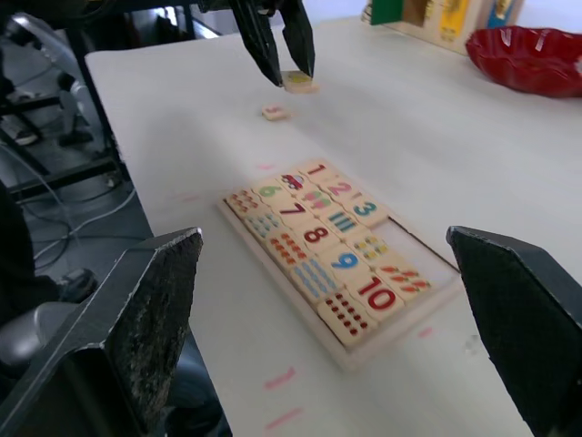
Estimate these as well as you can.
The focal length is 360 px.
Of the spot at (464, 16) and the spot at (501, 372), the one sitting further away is the spot at (464, 16).
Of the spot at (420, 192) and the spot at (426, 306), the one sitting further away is the spot at (420, 192).
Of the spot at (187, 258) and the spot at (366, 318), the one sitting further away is the spot at (366, 318).
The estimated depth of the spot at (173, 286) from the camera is 8 cm.
